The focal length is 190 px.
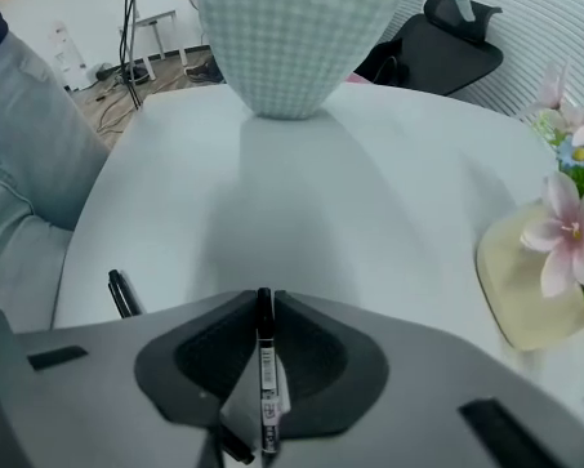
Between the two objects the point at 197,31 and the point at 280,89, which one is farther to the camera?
the point at 197,31

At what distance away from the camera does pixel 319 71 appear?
12.4 centimetres

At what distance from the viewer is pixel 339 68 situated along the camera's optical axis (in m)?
0.122

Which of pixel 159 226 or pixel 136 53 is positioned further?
pixel 136 53

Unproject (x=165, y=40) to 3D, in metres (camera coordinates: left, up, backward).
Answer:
(1.726, 2.676, -1.542)

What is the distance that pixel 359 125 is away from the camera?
207mm

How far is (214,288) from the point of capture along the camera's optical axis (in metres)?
0.122

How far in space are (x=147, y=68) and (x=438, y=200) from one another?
2864mm

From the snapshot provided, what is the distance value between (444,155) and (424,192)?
8.6 centimetres

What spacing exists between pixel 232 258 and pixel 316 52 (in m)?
0.161

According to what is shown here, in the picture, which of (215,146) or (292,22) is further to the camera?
(215,146)

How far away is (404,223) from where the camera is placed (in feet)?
0.513

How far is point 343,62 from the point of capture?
0.114 m

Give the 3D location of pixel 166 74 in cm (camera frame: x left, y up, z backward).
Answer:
(146.8, 187.6, -153.5)

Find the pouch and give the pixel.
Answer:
(292, 12)

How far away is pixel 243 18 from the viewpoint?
0.244 feet

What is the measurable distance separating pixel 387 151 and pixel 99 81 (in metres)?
3.815

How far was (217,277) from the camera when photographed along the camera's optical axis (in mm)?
125

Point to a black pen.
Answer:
(264, 366)
